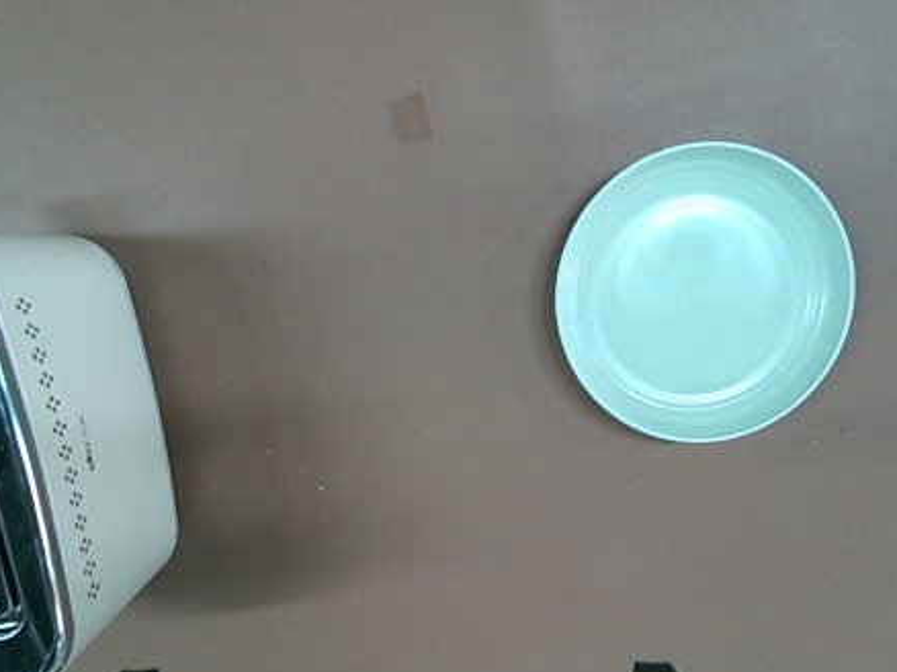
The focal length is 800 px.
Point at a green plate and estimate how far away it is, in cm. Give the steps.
Location: (707, 273)
Opposite edges: (704, 142), (704, 441)
Size in the image = 441 - 142 = 299 px
True size ≈ 20.0 cm
Depth = focal length × true size / size in the image = 800 × 20.0 / 299 = 53.5 cm
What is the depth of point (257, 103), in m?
0.529
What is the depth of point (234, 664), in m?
0.603
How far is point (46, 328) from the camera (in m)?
0.425
